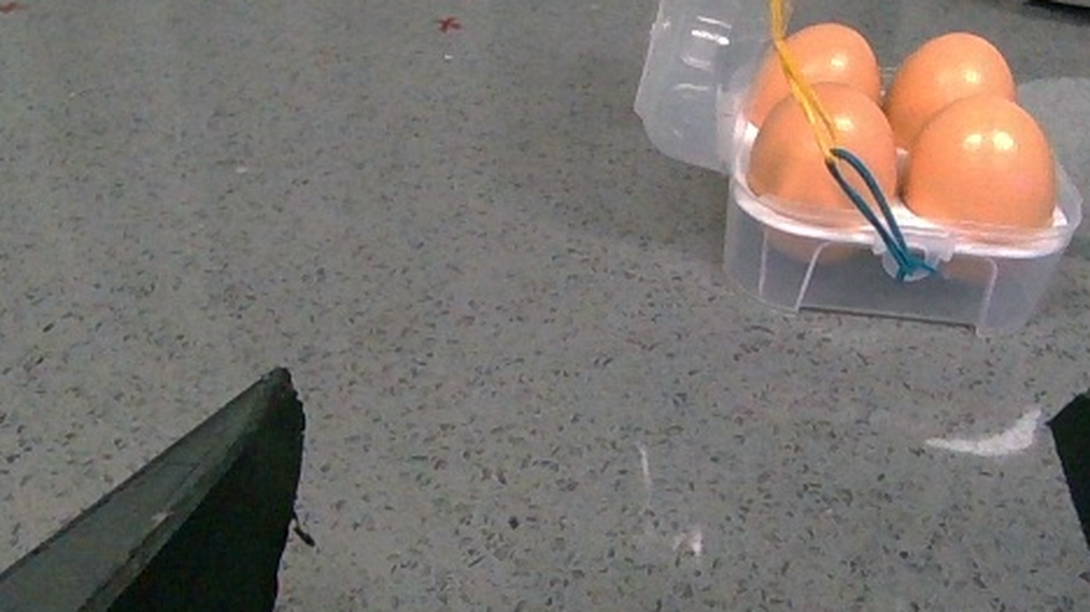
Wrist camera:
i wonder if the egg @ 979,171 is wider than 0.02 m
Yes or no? Yes
